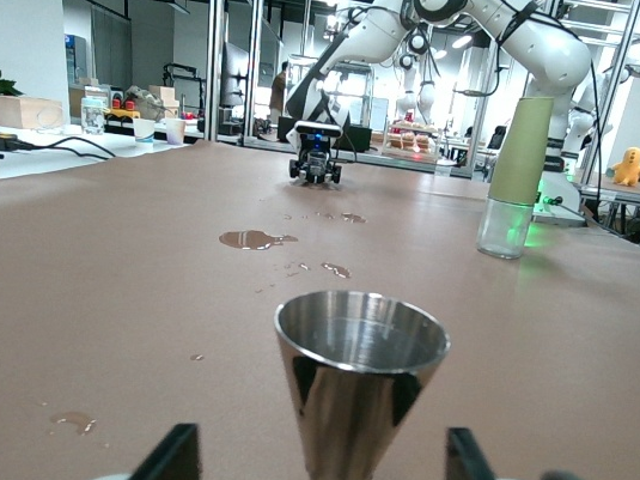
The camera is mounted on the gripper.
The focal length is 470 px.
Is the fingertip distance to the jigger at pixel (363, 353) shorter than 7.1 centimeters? yes
